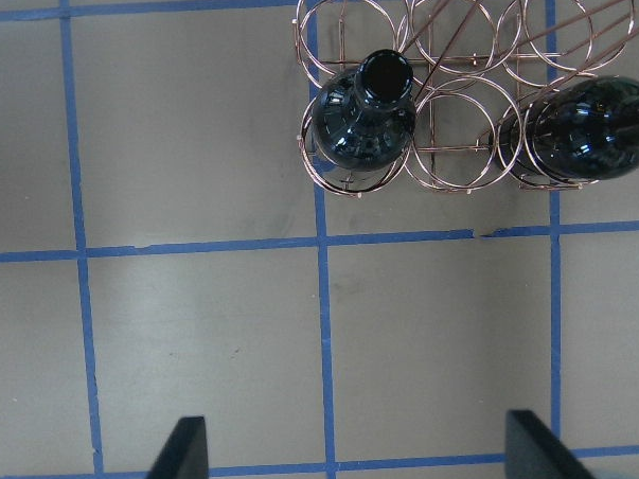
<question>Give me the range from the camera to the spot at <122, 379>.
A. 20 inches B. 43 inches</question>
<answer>A</answer>
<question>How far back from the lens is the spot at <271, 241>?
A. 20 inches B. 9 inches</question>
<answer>A</answer>
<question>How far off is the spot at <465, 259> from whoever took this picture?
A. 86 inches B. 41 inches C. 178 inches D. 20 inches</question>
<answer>D</answer>
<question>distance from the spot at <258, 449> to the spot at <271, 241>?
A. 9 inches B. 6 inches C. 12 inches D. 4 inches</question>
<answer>A</answer>
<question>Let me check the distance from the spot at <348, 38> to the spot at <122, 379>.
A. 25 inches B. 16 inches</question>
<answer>B</answer>
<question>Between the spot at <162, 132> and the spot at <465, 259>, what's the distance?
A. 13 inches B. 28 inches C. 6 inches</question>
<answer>A</answer>
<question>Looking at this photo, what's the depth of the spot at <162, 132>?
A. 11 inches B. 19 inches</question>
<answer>B</answer>
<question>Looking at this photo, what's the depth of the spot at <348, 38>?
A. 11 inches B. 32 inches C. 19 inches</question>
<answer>C</answer>
